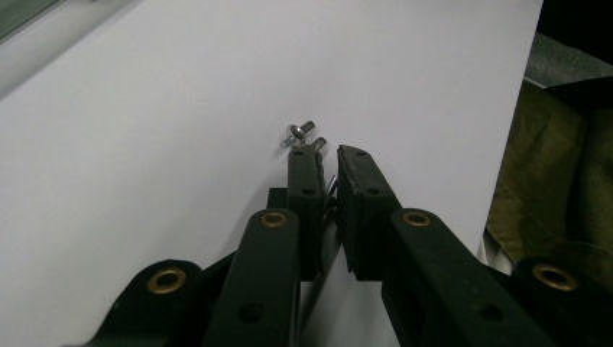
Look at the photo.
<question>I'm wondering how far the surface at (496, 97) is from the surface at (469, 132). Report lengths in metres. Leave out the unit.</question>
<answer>0.029</answer>
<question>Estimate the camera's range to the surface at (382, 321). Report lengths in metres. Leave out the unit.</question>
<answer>0.098</answer>
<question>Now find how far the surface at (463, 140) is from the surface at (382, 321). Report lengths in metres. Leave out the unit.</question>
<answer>0.083</answer>
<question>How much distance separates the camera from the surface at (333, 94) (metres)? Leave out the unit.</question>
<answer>0.135</answer>
